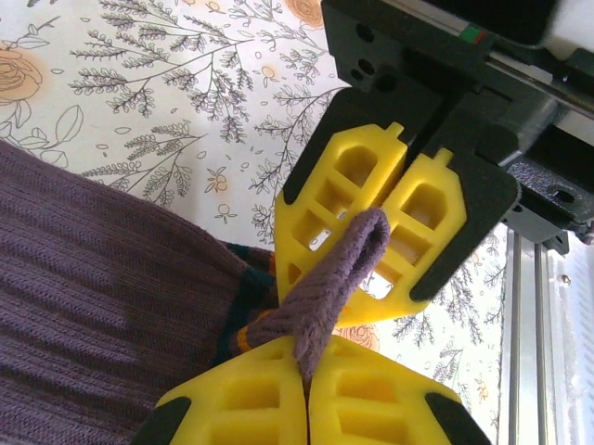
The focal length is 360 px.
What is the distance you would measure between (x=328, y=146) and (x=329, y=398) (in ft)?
0.216

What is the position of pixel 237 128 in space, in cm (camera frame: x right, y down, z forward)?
(-3.5, -5.3, 20.1)

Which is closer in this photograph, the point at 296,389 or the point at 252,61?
the point at 296,389

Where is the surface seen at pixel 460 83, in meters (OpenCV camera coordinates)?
(0.042, -0.036, 0.093)

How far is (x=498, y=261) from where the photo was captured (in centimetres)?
29.1

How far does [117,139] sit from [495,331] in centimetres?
26.4

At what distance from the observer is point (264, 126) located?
0.696ft

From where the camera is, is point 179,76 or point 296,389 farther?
point 179,76

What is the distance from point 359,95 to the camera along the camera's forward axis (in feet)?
0.330

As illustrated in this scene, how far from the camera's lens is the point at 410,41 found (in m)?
0.096

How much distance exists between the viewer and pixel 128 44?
7.25 inches

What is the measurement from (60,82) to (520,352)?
12.74 inches

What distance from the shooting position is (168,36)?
0.201 m

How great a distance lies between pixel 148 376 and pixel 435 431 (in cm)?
10.0

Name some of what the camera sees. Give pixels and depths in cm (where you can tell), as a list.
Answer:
- purple sock (93, 306): 12.1 cm
- cuff band (246, 315)

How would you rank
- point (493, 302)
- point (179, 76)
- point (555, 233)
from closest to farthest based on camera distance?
1. point (555, 233)
2. point (179, 76)
3. point (493, 302)

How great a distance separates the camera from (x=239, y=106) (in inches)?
8.21

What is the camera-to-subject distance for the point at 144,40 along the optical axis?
19.1 cm
